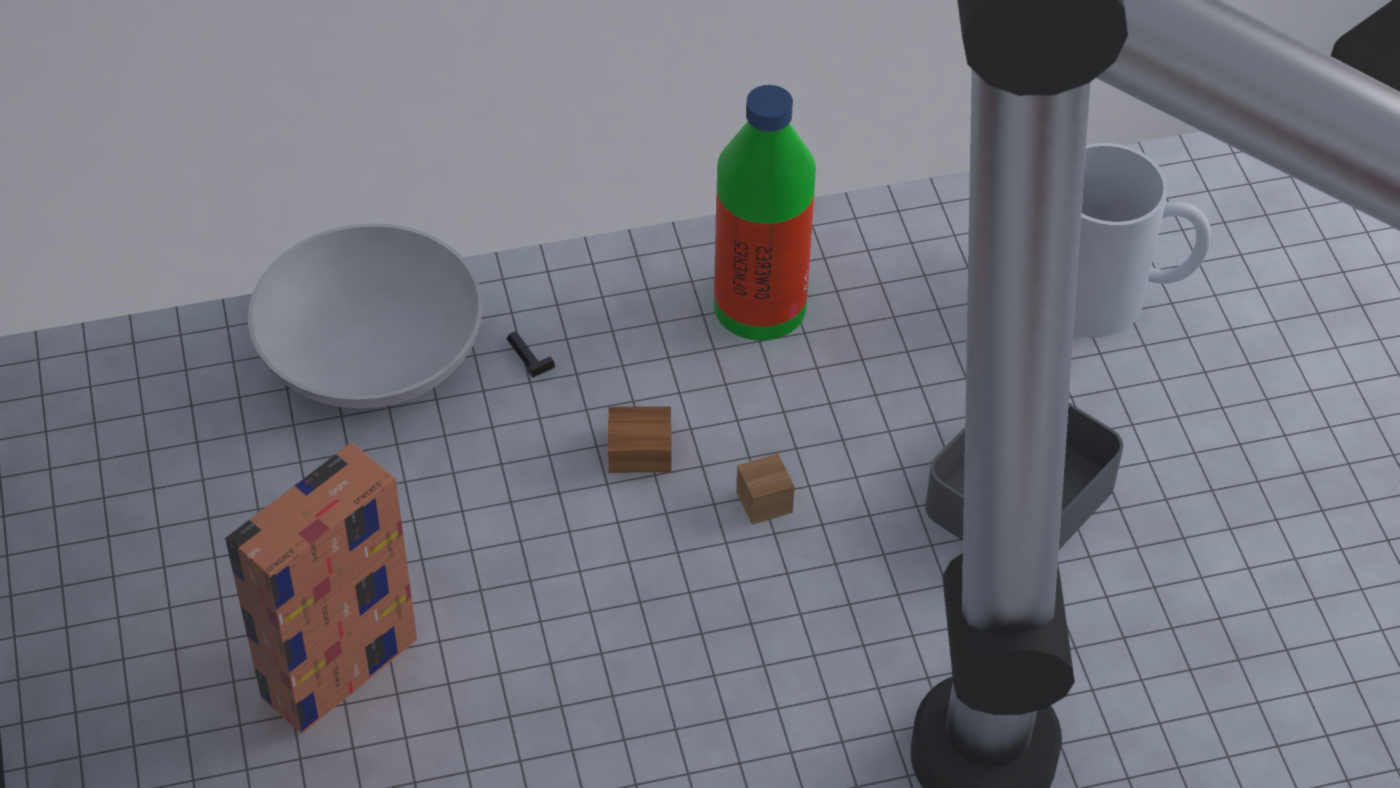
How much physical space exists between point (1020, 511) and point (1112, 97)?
6.514ft

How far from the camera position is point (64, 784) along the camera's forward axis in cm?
152.8

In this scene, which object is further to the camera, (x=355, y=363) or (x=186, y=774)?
(x=355, y=363)

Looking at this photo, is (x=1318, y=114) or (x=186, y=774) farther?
(x=186, y=774)

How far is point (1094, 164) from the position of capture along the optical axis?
68.34 inches

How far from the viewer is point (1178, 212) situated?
1.71 metres

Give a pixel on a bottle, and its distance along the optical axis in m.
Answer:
(764, 221), 1.665 m

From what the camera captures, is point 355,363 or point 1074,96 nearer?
point 1074,96

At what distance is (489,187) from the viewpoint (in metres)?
3.10

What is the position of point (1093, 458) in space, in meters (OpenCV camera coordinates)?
(0.263, 0.043, 1.688)

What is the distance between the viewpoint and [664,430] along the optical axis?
5.501 ft

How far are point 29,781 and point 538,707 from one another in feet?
1.02

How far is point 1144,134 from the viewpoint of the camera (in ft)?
10.40

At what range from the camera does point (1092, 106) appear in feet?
10.50

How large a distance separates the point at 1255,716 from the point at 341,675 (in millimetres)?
566

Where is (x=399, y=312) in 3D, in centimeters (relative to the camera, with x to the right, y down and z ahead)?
(-21.0, -5.7, 176.6)

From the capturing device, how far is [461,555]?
1.64 meters

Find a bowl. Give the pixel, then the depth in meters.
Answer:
(365, 315), 1.764 meters

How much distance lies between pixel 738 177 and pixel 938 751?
400mm
